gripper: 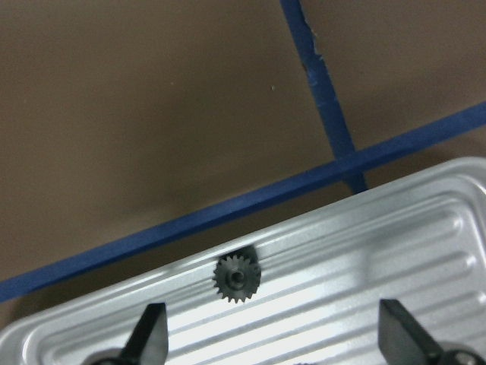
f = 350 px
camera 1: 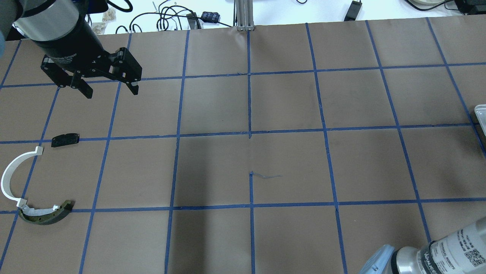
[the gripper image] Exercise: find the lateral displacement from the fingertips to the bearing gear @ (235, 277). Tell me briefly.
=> Estimate: 16 millimeters left.
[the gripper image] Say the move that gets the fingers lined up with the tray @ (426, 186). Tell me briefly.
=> Just 71 millimeters right and 55 millimeters up.
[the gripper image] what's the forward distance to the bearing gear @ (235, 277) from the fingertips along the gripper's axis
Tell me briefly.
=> About 6 millimeters along the axis.
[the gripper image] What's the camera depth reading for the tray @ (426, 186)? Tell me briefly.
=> Its depth is about 161 millimeters.
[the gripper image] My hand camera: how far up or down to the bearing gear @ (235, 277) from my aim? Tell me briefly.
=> Offset is 13 millimeters up.
